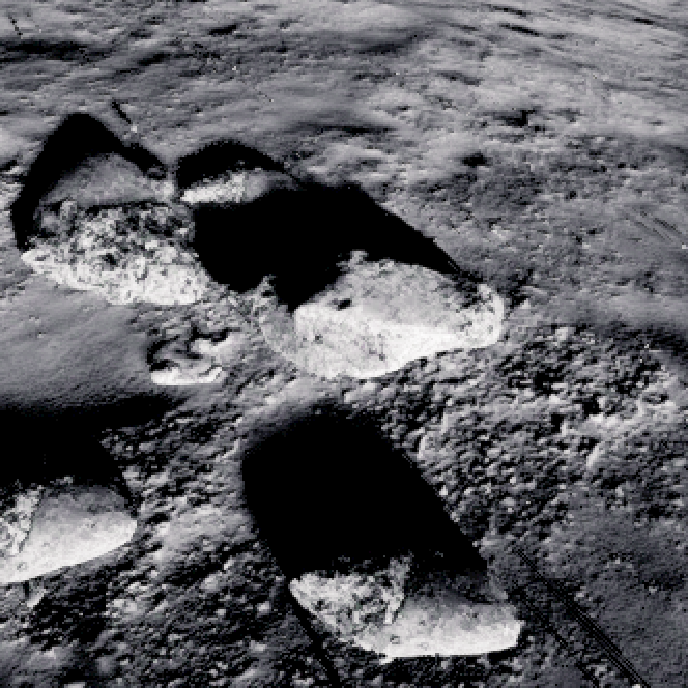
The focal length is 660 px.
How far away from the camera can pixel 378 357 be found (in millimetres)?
4635

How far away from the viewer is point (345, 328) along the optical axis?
4576 mm

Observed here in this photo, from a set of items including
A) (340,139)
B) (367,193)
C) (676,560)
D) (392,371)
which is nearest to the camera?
(676,560)

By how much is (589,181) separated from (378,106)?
2487 mm

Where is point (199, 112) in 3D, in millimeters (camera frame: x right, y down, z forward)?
(-1582, -2554, 6878)

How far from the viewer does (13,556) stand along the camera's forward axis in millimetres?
3713

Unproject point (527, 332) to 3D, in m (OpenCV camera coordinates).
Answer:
(1.38, -0.13, 5.22)

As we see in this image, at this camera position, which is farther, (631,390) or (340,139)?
(340,139)

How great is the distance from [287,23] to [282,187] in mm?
4473

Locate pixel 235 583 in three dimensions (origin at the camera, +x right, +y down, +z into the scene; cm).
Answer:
(-62, 128, 387)

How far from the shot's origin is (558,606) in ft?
12.9

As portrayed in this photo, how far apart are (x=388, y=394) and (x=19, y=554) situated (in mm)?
2441

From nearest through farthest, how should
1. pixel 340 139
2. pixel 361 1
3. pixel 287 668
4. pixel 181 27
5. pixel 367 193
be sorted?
1. pixel 287 668
2. pixel 367 193
3. pixel 340 139
4. pixel 181 27
5. pixel 361 1

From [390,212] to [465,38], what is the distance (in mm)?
4927

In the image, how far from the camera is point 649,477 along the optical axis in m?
4.57

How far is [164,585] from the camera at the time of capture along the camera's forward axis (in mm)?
3814

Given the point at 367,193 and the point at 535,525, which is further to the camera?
the point at 367,193

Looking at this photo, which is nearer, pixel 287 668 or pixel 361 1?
pixel 287 668

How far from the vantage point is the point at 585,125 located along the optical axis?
8.38 meters

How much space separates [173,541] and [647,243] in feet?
16.8

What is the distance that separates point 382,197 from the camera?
20.5 ft

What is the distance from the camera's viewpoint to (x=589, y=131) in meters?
8.28

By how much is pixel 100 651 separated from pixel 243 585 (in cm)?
78
